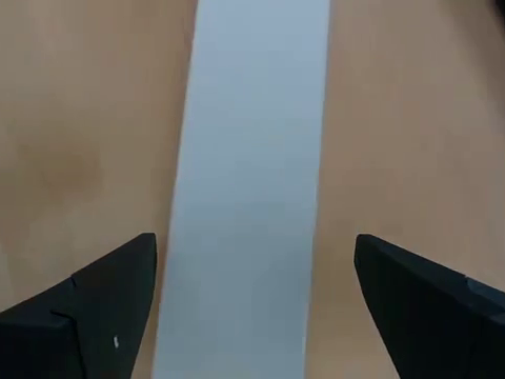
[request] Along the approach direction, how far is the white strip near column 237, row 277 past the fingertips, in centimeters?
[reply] 1.7 cm
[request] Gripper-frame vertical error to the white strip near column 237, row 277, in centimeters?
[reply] 2.3 cm down
